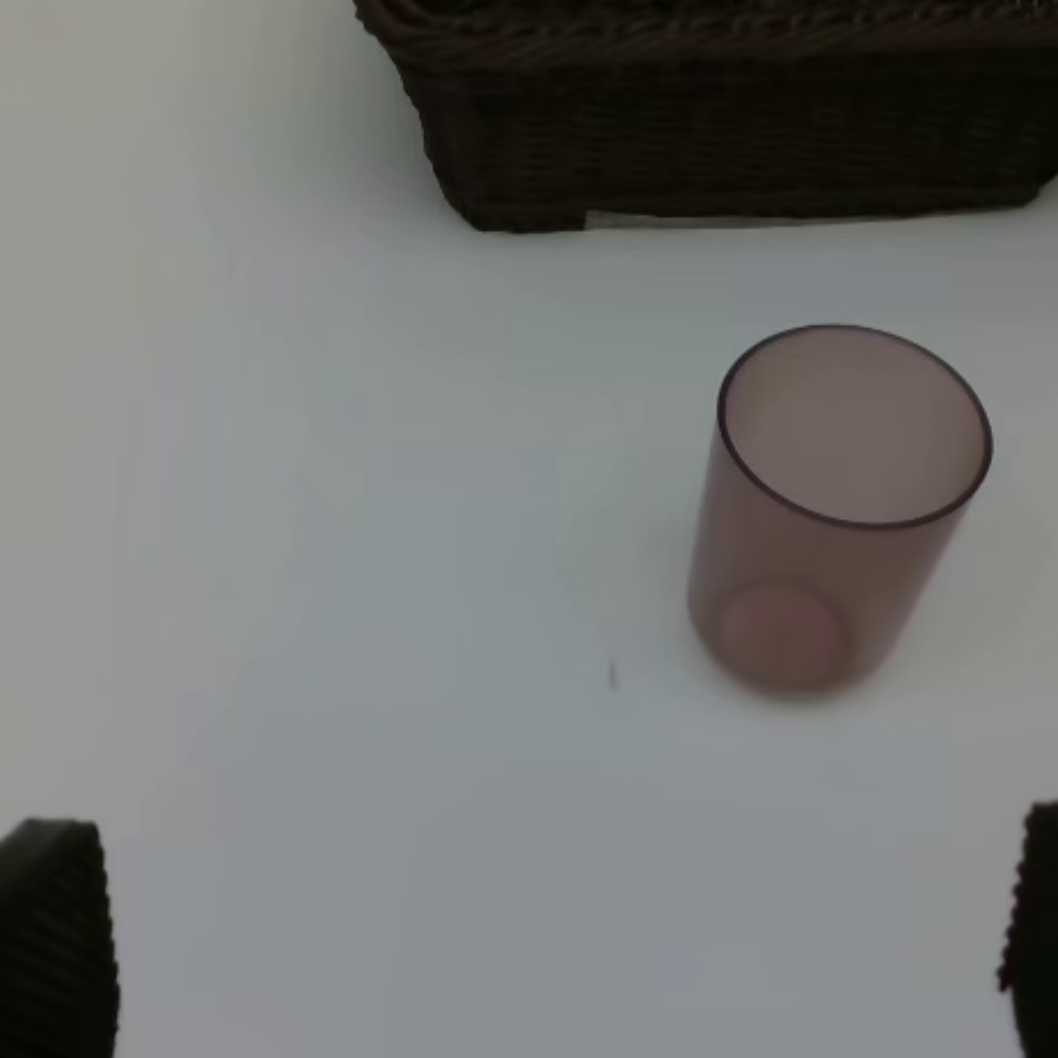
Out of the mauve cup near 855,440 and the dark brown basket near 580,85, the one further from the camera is the dark brown basket.
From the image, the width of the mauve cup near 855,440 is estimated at 6.2 cm.
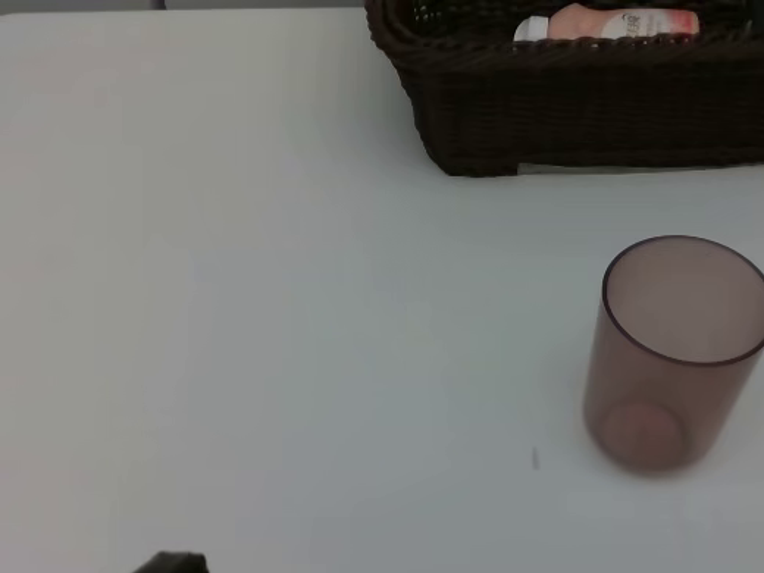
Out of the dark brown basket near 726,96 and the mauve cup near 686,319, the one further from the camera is the dark brown basket.
